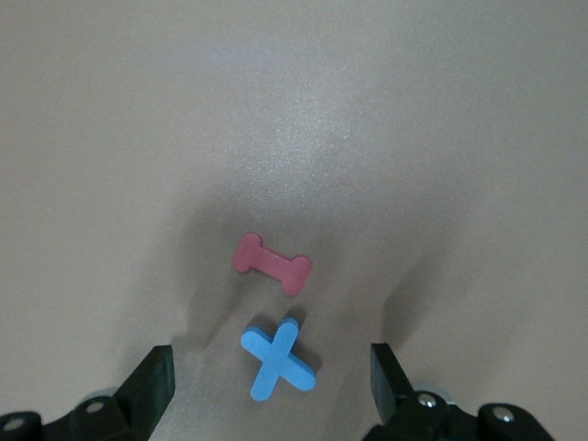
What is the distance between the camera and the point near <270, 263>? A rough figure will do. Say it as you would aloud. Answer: one hundred fifty millimetres
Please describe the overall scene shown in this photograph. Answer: Two small, flat pieces lie on a plain, pale grey surface: a pink one shaped like a bone and a blue one shaped like an X. Two black gripper fingers reach in from the lower corners. Soft shadows fall across the surface, and a patch of light is reflected above the pieces.
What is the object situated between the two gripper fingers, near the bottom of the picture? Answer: It is a blue X-shaped piece with rounded ends.
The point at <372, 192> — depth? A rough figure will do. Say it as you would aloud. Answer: one hundred fifty-six millimetres
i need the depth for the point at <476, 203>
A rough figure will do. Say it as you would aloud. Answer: one hundred fifty-five millimetres
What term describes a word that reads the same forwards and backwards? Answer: A palindrome
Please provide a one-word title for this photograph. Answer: Shapes
